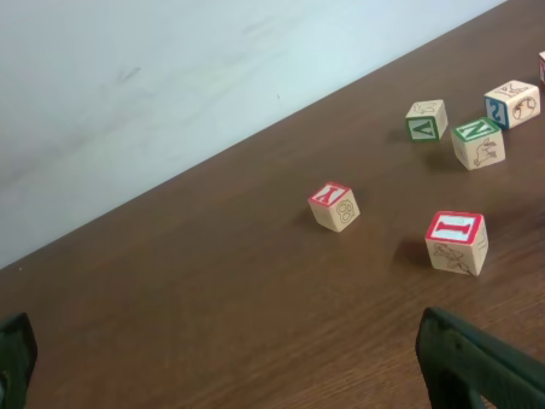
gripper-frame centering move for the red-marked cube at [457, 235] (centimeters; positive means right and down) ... (+15.4, +6.9)
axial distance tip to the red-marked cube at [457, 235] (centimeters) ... 15.2
